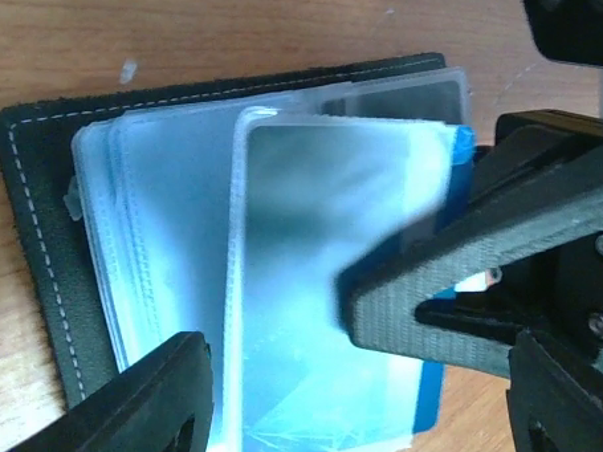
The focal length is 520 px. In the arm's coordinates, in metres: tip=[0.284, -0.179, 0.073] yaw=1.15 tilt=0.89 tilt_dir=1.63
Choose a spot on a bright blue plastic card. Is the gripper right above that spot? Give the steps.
Bright blue plastic card: pixel (430, 400)
Where the gripper would land: (257, 324)
Offset right in the picture ≈ 0.044 m
Offset up in the picture ≈ -0.029 m
Picture right, in the arm's axes = (cos(yaw), sin(yaw)) = (cos(1.15), sin(1.15)) = (0.408, 0.913)
Picture up, in the arm's axes = (-sin(yaw), cos(yaw)) = (-0.913, 0.408)
Move = offset right × picture right + offset up × picture up = 0.044 × (0.408, 0.913) + (-0.029) × (-0.913, 0.408) = (0.044, 0.028) m
Target = tip + move = (0.284, -0.179) + (0.044, 0.028) = (0.328, -0.151) m
Length of the move = √(0.044² + 0.028²) = 0.052 m
Lined up (within 0.02 m)? 0.052 ≥ 0.02, so no
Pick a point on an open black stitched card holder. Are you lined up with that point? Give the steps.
Open black stitched card holder: pixel (31, 199)
Where the gripper would land: (257, 324)
Offset right in the picture ≈ -0.037 m
Offset up in the picture ≈ 0.028 m
Picture right, in the arm's axes = (cos(yaw), sin(yaw)) = (cos(1.15), sin(1.15)) = (0.408, 0.913)
Picture up, in the arm's axes = (-sin(yaw), cos(yaw)) = (-0.913, 0.408)
Move = offset right × picture right + offset up × picture up = -0.037 × (0.408, 0.913) + 0.028 × (-0.913, 0.408) = (-0.041, -0.022) m
Target = tip + move = (0.284, -0.179) + (-0.041, -0.022) = (0.243, -0.201) m
Length of the move = √((-0.041)² + (-0.022)²) = 0.047 m
Lined up (within 0.02 m)? 0.047 ≥ 0.02, so no
